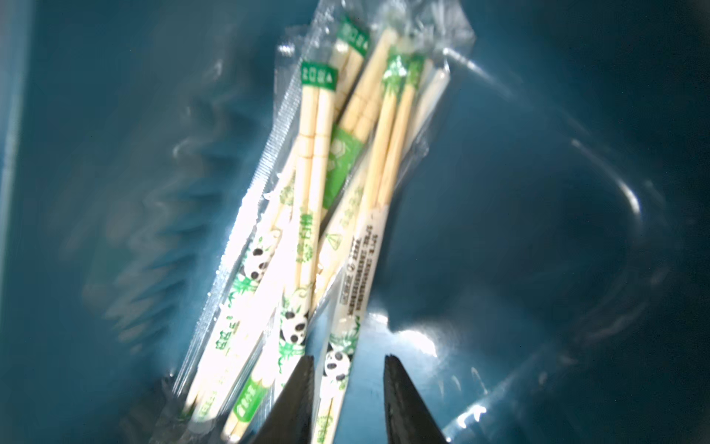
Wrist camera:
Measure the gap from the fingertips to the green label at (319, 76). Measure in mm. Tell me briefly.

From the end effector fingertips to the green label at (319, 76) it is 94 mm.

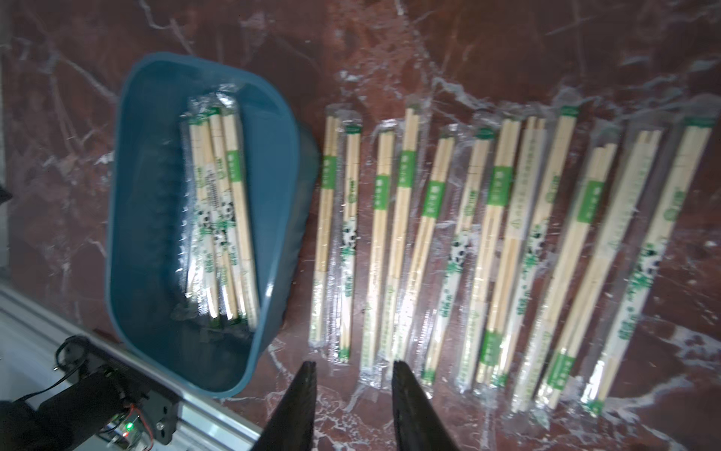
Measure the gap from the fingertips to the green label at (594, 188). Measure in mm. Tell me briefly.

From the end effector fingertips to the green label at (594, 188) it is 196 mm.

